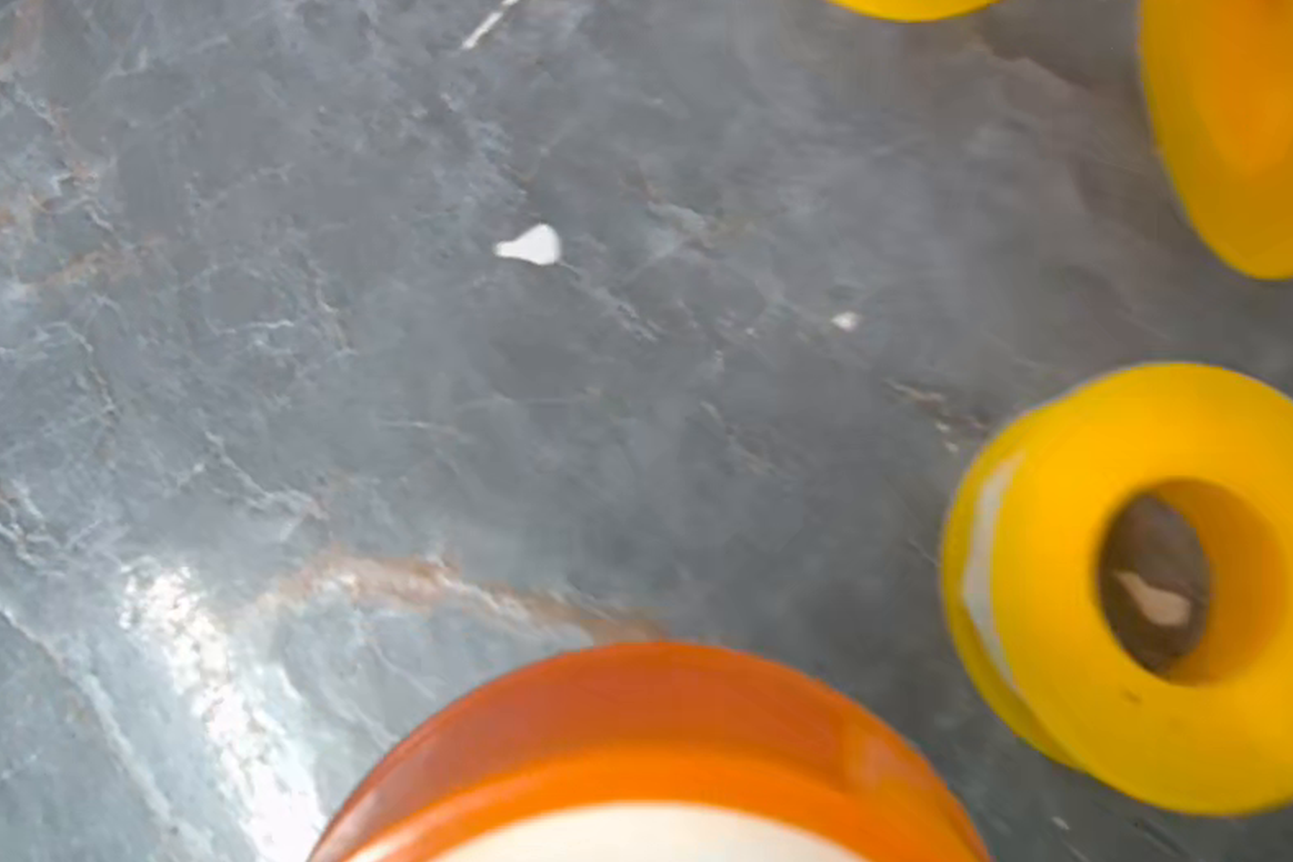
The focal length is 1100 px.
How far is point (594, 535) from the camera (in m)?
0.184
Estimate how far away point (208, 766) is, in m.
0.181
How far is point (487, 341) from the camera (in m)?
0.191
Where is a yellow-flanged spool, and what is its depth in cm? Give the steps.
Position in the image: (1223, 736)
Edges: (1089, 773), (1272, 390)
Span in the image = √((1272 − 1089)² + (773 − 390)²) = 424 px
Real span ≈ 5.8 cm
Depth = focal length × real span ÷ span in the image = 1100 × 5.8 ÷ 424 = 15.0 cm
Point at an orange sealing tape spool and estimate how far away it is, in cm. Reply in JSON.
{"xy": [656, 844], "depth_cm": 6.8}
